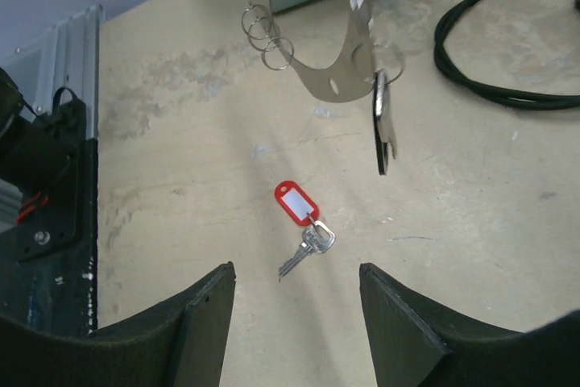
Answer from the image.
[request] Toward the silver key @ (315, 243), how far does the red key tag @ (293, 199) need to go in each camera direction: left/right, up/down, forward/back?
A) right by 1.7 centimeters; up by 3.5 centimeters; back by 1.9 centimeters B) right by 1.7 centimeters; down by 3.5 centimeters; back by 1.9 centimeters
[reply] B
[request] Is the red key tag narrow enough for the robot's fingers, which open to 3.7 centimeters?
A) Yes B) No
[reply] A
